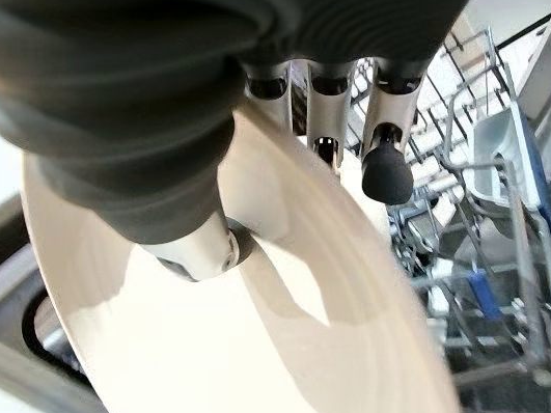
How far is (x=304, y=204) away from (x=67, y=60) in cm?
5.8

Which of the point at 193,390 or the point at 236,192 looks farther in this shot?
the point at 193,390

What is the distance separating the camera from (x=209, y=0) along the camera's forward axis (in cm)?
4.7

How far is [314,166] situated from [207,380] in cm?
12.8

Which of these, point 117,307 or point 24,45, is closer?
point 24,45

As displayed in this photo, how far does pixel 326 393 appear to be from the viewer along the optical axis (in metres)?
0.13

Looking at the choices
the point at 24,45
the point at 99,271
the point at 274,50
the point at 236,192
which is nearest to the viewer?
the point at 24,45

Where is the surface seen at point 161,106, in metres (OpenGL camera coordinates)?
(-0.018, 0.015, -0.052)

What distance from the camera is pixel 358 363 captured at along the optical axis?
0.373 ft

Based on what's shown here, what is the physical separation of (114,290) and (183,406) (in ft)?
0.22

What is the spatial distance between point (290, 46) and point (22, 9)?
46 millimetres

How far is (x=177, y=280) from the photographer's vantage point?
0.14m

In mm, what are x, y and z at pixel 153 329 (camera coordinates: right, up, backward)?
(-58, -58, -152)

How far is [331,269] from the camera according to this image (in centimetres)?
9.7

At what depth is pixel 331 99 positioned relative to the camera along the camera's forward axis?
0.11m

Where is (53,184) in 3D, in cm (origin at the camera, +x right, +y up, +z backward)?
(-4.1, 0.4, -6.2)

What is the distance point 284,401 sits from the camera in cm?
14.5

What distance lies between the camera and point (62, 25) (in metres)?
0.04

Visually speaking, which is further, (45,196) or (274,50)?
(45,196)

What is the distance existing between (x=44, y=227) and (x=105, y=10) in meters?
0.14

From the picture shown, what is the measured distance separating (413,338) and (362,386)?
0.05 meters

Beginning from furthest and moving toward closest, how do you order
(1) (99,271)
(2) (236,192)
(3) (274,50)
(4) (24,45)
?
(1) (99,271) → (2) (236,192) → (3) (274,50) → (4) (24,45)

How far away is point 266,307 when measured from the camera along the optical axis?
0.13 meters
